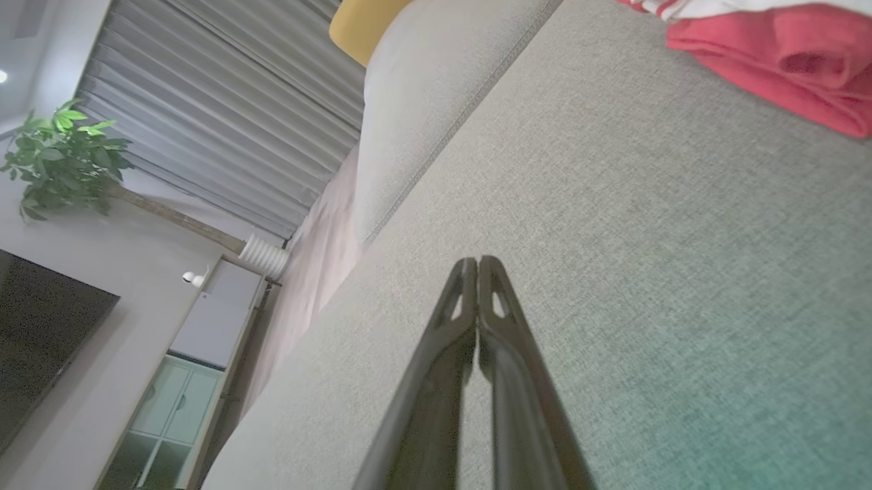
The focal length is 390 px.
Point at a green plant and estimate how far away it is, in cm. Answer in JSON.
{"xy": [61, 155], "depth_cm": 237.4}
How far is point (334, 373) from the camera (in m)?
0.32
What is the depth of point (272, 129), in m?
3.36
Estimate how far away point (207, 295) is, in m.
2.47
